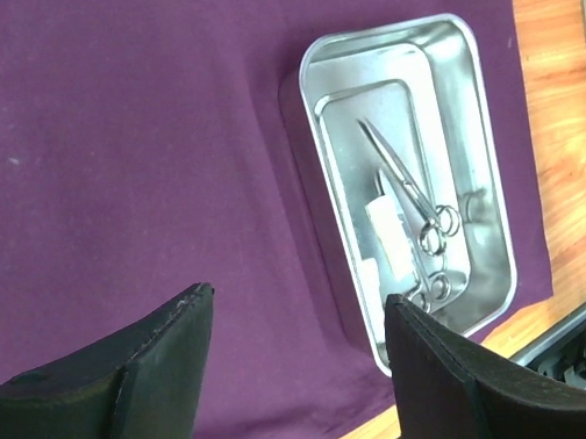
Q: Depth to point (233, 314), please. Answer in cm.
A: 30.4 centimeters
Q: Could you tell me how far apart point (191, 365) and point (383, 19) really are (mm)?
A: 319 millimeters
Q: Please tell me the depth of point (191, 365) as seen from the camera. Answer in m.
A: 0.120 meters
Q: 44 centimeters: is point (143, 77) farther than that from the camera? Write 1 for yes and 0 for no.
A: 0
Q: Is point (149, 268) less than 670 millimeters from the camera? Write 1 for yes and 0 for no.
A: 1
